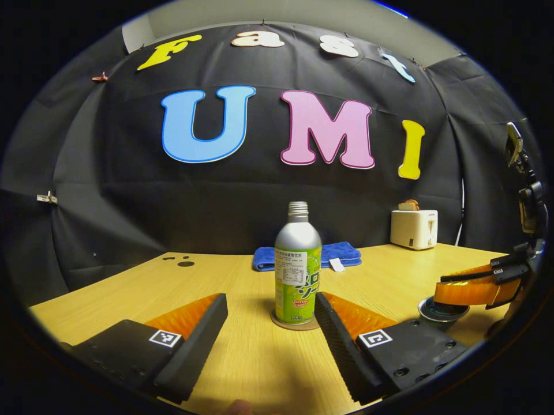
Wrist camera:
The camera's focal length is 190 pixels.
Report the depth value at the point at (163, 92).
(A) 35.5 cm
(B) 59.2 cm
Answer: (A) 35.5 cm
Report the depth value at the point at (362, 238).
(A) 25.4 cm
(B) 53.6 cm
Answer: (B) 53.6 cm
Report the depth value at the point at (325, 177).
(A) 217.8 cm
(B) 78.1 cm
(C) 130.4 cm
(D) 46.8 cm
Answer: (D) 46.8 cm
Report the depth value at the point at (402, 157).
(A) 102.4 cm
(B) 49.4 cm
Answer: (B) 49.4 cm
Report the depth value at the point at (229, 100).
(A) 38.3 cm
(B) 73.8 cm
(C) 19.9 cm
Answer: (A) 38.3 cm
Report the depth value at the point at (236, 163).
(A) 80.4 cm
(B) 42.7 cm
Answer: (B) 42.7 cm
